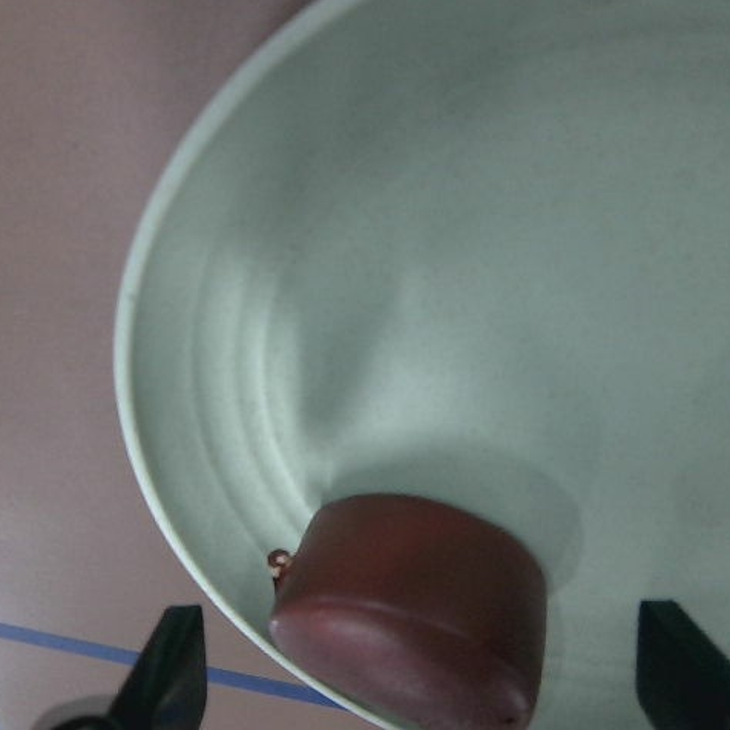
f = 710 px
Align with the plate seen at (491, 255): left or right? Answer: right
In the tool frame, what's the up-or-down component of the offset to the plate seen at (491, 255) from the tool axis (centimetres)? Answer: up by 8.0
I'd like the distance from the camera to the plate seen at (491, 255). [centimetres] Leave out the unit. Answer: 12.9
